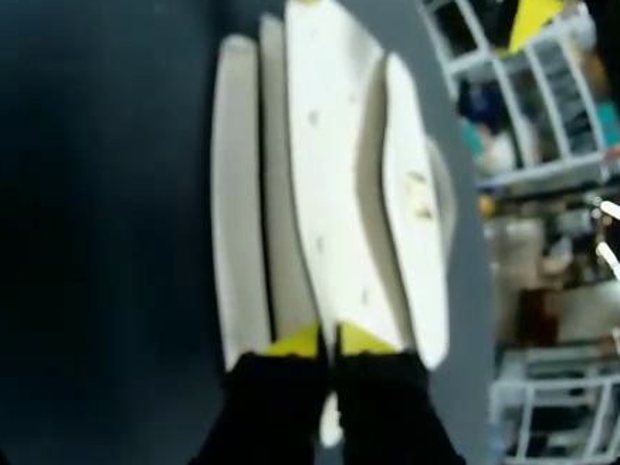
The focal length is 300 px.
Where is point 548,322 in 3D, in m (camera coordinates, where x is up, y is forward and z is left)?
(-1.224, 2.829, -2.969)

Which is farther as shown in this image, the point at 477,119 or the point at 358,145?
the point at 477,119

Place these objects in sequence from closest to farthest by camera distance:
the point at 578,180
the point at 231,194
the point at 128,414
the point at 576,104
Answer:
the point at 128,414, the point at 231,194, the point at 576,104, the point at 578,180

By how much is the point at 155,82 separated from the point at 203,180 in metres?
0.054

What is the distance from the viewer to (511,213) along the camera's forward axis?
256.1cm

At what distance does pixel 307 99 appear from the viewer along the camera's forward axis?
108 millimetres

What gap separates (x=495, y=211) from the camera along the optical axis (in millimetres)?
2429

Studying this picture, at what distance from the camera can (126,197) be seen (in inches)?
4.21

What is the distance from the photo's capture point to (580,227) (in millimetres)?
2359

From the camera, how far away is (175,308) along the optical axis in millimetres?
116

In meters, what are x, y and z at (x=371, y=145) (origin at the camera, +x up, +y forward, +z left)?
(0.041, 0.138, -0.029)

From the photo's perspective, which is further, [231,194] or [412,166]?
[412,166]

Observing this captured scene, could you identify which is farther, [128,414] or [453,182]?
[453,182]

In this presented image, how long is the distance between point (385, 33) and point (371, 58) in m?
0.204

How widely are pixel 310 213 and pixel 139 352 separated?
0.291 ft

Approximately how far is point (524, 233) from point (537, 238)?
0.197m

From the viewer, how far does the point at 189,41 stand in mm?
130

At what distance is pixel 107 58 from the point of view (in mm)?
99

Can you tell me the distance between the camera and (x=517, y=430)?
8.212ft

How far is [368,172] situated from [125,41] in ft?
0.448

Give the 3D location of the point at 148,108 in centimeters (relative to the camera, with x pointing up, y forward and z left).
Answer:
(5.4, 11.5, 7.4)

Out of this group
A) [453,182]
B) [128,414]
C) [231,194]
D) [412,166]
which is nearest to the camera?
[128,414]

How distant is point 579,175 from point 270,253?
9.848 ft
